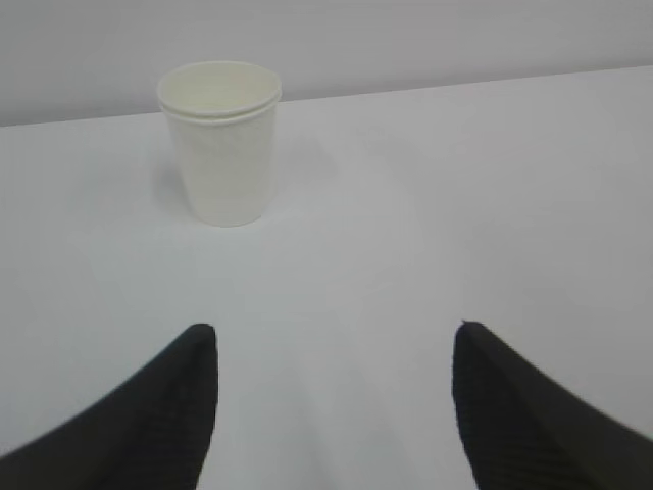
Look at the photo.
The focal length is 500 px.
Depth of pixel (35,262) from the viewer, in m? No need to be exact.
~0.30 metres
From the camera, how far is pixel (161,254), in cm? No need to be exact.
~31 centimetres
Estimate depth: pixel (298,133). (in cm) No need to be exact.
~44 centimetres
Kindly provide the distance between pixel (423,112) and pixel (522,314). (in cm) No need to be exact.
~25 centimetres
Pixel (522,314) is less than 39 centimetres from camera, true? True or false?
True
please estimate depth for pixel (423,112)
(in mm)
~486 millimetres
